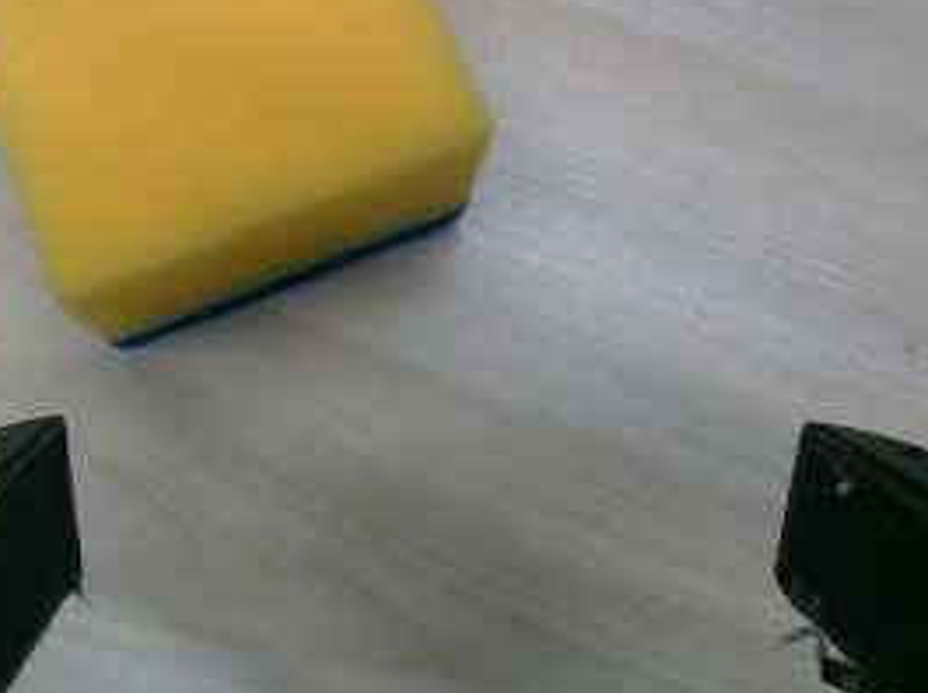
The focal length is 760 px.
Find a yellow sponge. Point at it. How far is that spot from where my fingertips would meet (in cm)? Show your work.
Where the fingertips would meet: pixel (416, 442), depth ≈ 11.2 cm
Yellow sponge: pixel (239, 124), depth ≈ 11.2 cm
Forward = object depth - fingertip depth = 11.2 - 11.2 = 0.0 cm
Right of the fingertips ≈ -2.6 cm
Down from the fingertips ≈ -4.7 cm
Total distance = √(forward² + right² + down²) = √(0.0² + (-2.6)² + (-4.7)²) = 5.4 cm
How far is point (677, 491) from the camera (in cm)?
13.7
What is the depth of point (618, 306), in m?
0.143
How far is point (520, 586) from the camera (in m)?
0.135
